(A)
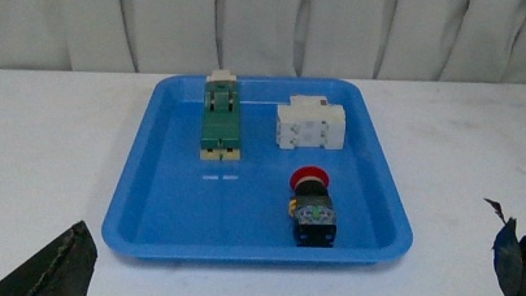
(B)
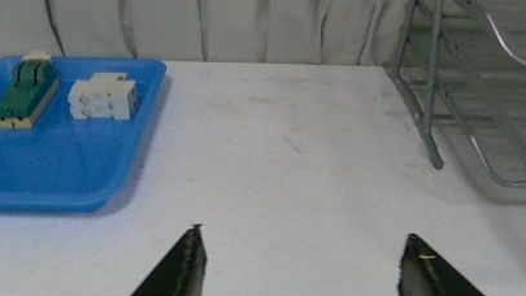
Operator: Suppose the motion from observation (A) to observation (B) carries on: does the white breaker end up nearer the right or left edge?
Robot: left
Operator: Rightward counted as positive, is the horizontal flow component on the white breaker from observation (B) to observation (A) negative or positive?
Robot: positive
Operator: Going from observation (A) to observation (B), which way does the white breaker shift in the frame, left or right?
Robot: left
